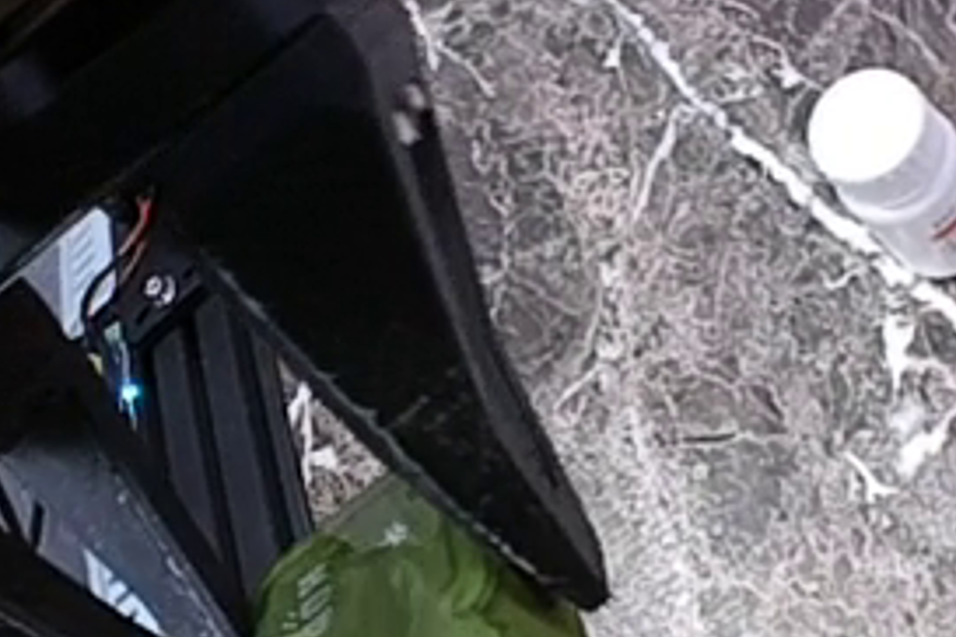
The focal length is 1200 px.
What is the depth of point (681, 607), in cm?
31.4
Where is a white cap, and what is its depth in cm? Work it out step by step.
Position in the image: (880, 138)
Opposite edges: (838, 85), (926, 202)
Apparent span = √((926 − 838)² + (202 − 85)²) = 146 px
Physical span ≈ 3.4 cm
Depth = focal length × physical span ÷ apparent span = 1200 × 3.4 ÷ 146 = 27.9 cm
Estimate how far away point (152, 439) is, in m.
0.490
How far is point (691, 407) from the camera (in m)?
0.336
